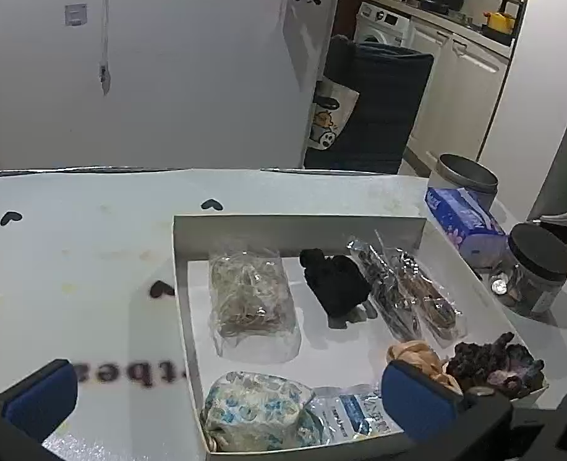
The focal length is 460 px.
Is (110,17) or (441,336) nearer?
(441,336)

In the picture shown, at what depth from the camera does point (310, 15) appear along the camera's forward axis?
1.16 metres

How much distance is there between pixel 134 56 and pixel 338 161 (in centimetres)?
74.1

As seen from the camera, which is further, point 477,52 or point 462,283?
point 477,52

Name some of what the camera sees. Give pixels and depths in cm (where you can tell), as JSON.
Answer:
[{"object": "black hair tie", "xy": [336, 280]}, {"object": "dark purple scrunchie", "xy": [493, 359], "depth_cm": 38.2}, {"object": "white shallow box", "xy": [295, 228], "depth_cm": 51.9}]

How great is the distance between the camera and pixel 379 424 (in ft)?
1.15

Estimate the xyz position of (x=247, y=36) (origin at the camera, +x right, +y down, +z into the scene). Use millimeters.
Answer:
(-86, -516, 1153)

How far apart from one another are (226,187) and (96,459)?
0.42m

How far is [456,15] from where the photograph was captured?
260.6cm

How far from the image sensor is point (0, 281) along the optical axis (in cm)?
40.7

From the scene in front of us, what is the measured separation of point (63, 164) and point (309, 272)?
3.254ft

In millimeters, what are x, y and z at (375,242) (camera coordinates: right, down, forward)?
(113, 15, 562)

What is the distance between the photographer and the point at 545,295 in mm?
504

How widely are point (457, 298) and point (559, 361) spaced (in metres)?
0.16

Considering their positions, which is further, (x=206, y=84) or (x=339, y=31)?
(x=339, y=31)

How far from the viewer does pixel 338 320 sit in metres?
0.46

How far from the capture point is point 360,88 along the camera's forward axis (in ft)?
4.54

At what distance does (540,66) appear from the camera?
1647mm
